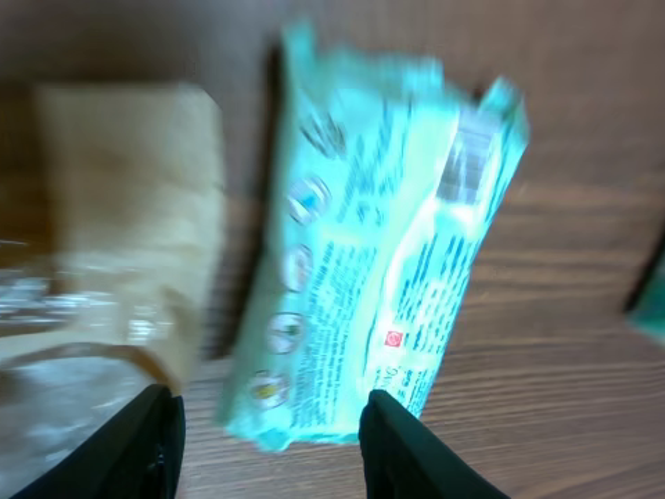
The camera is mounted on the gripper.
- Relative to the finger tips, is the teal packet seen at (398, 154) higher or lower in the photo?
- higher
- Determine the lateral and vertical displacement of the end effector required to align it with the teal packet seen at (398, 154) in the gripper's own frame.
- right: 3.5 cm, then up: 4.3 cm
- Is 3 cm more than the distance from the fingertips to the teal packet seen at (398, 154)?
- no
